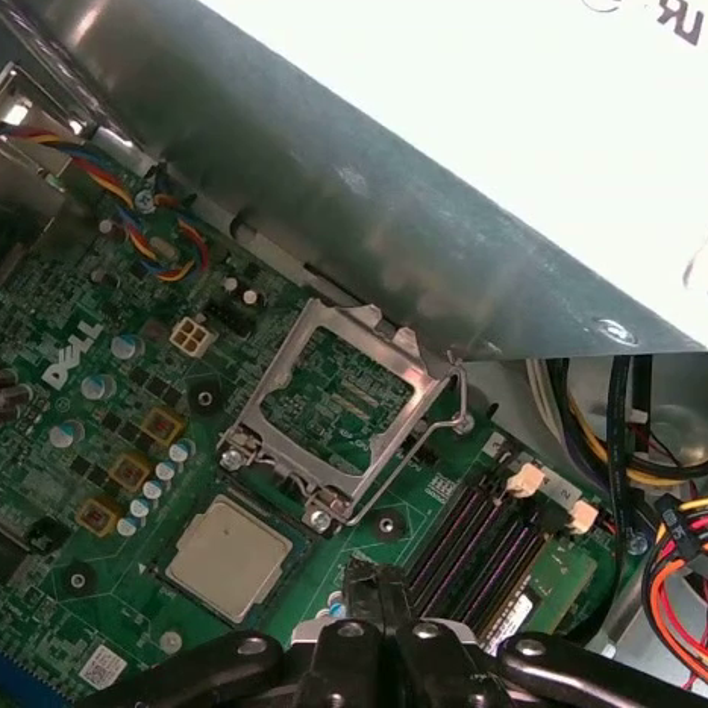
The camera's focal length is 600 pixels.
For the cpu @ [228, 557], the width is 34 mm.
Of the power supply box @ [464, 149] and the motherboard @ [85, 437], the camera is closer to the power supply box.
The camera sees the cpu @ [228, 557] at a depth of 198 mm.
